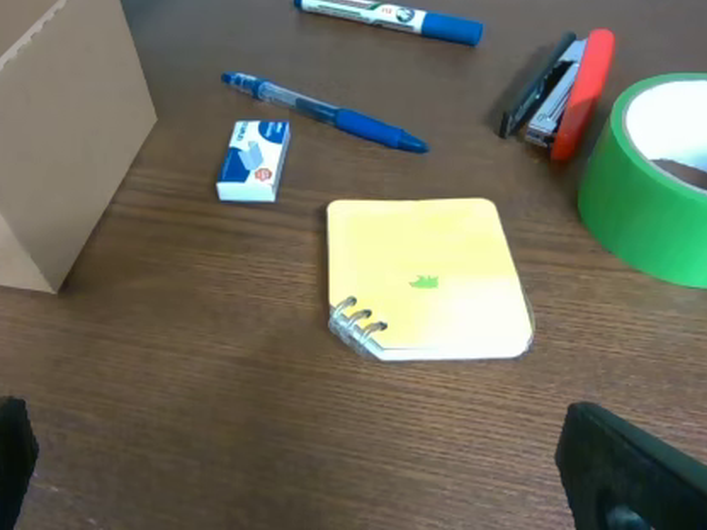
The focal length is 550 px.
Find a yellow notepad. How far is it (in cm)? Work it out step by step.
Position in the image: (422, 264)
Opposite edges: (331, 281), (517, 278)
Apparent size = √((517 − 331)² + (281 − 278)²) = 186 px
True size ≈ 8.0 cm
Distance = focal length × true size / apparent size = 550 × 8.0 / 186 = 23.7 cm
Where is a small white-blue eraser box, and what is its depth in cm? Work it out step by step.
Position in the image: (252, 170)
Opposite edges: (229, 154), (282, 167)
Apparent size = √((282 − 229)² + (167 − 154)²) = 55 px
True size ≈ 3.0 cm
Distance = focal length × true size / apparent size = 550 × 3.0 / 55 = 30.0 cm
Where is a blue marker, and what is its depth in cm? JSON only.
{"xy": [435, 26], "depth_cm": 37.3}
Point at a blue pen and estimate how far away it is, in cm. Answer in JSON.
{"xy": [345, 119], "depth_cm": 31.9}
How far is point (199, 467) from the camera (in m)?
0.21
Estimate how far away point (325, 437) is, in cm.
21.2
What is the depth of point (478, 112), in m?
0.33
